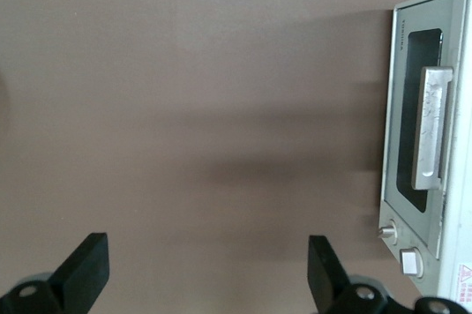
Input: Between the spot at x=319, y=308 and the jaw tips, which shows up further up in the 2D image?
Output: The jaw tips.
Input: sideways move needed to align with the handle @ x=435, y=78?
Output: Right: 0.215 meters.
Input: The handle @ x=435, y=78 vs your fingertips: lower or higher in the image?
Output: Higher.
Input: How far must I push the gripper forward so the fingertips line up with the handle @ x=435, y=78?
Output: About 0.206 meters.
